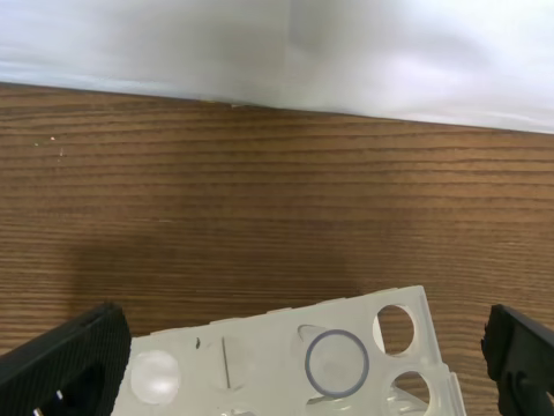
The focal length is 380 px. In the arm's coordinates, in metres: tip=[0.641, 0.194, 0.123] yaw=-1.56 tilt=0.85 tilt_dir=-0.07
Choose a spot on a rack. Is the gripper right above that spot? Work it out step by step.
Rack: pixel (284, 368)
Going straight down, the gripper lands at: (296, 333)
Error right in the picture ~ -0.004 m
Error up in the picture ~ -0.012 m
Picture right, in the arm's axes = (cos(yaw), sin(yaw)) = (cos(-1.56), sin(-1.56)) = (0.011, -1.000)
Picture up, in the arm's axes = (-sin(yaw), cos(yaw)) = (1.000, 0.011)
Move = error right * picture right + error up * picture up = -0.004 * (0.011, -1.000) + (-0.012) * (1.000, 0.011) = (-0.012, 0.004) m
Goal = tip + move = (0.641, 0.194) + (-0.012, 0.004) = (0.629, 0.198) m
Distance to move = sqrt((-0.012)**2 + 0.004**2) = 0.013 m
Lined up (within 0.02 m)? 0.013 < 0.02, so yes
